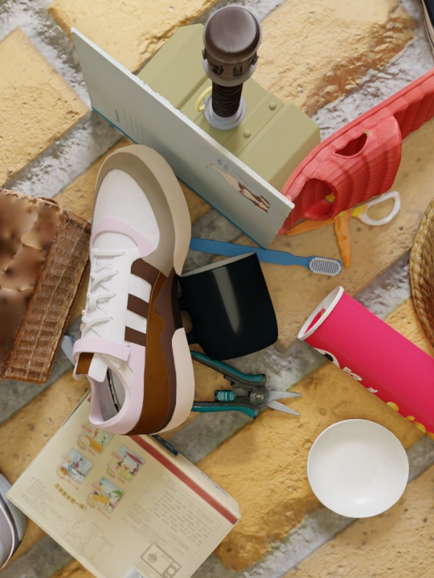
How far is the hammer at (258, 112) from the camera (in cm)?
64.9
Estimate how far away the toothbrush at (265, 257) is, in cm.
79.7
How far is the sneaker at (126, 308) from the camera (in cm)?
72.7
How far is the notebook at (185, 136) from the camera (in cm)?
72.1
